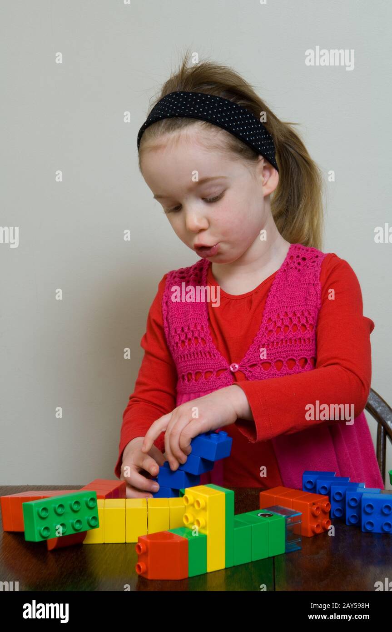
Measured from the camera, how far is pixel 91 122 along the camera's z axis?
1.61 meters

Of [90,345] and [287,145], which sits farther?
[90,345]

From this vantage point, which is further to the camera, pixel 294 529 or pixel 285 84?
pixel 285 84

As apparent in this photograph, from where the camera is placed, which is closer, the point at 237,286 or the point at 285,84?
the point at 237,286

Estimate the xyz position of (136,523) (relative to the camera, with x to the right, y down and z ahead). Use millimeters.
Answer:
(-63, 222, 690)

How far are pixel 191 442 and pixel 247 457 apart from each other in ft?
0.97

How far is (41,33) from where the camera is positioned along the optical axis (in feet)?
5.27

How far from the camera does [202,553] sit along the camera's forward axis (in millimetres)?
596

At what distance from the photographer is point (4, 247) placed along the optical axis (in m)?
1.65

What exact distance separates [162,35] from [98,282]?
2.07 ft

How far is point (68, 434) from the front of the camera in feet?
5.57

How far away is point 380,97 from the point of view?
156 centimetres

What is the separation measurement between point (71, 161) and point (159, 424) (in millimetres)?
967

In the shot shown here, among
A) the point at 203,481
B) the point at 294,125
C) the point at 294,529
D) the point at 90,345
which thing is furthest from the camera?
the point at 90,345

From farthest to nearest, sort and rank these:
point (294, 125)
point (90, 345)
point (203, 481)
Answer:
1. point (90, 345)
2. point (294, 125)
3. point (203, 481)

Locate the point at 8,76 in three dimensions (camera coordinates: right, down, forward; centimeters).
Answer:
(-47, -60, 162)

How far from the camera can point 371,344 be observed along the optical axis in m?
1.62

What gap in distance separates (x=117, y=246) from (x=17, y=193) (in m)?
0.29

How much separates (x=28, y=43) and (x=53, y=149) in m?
0.27

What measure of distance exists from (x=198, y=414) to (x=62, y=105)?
1104 mm

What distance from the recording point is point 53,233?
5.36 ft

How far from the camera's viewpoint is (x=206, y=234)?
0.99 m

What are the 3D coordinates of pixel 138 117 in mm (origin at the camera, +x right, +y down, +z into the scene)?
(-144, -493, 1602)
